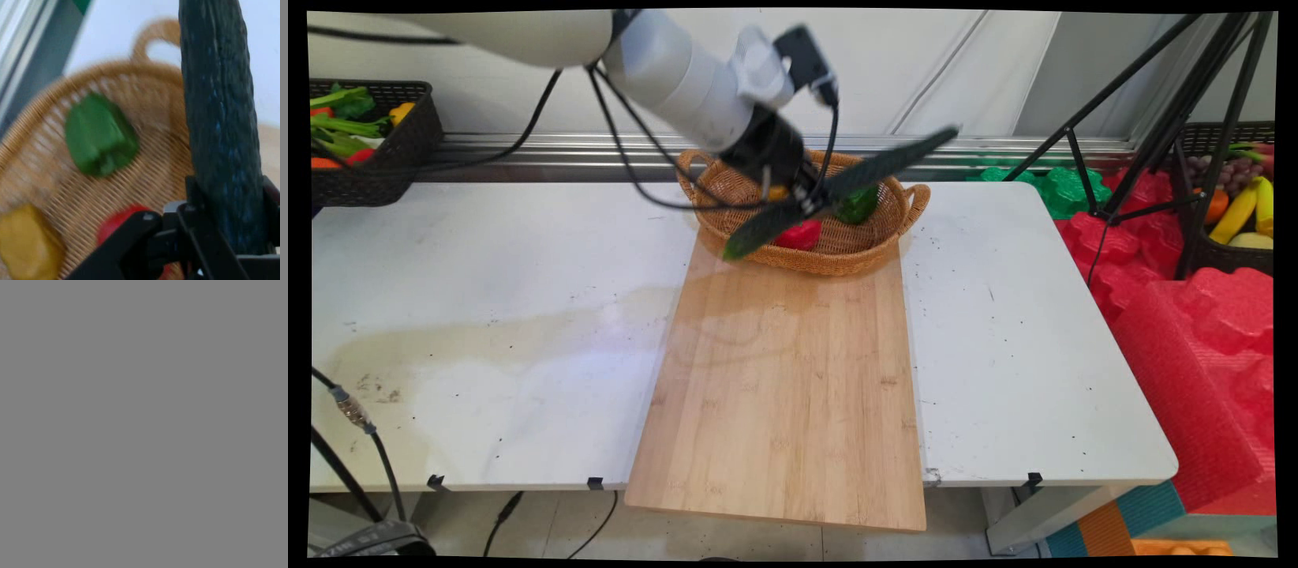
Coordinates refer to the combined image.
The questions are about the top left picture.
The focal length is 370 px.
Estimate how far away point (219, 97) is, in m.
0.144
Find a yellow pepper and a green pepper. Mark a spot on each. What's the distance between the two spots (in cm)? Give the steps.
Yellow pepper: at (27, 243), depth ≈ 37.9 cm
Green pepper: at (99, 134), depth ≈ 38.3 cm
Offset in the image plane ≈ 13.2 cm
Depth offset = 38.3 − 37.9 = 0.4 cm
Straight-line distance = √(offset in the image plane² + depth offset²) = √(13.2² + 0.4²) = 13.2 cm
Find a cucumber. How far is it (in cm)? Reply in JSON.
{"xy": [220, 127], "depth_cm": 14.4}
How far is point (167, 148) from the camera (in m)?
0.428
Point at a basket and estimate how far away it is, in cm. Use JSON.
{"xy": [24, 169], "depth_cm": 43.0}
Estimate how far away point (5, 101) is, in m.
0.629
